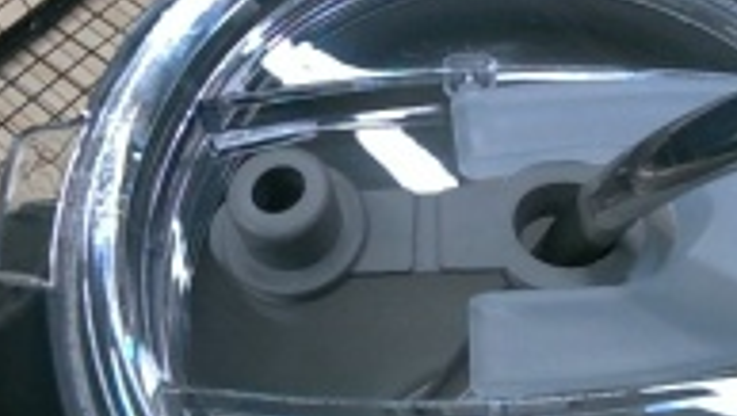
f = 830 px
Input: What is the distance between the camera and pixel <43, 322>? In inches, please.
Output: It's roughly 2.9 inches from the lens.
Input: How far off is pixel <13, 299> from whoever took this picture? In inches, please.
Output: Close to 2.8 inches.
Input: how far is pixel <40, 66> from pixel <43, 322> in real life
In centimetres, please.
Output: roughly 25.5 centimetres
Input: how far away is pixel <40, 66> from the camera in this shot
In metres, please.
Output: Depth: 0.306 metres.
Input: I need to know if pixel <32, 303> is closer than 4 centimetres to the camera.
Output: No.
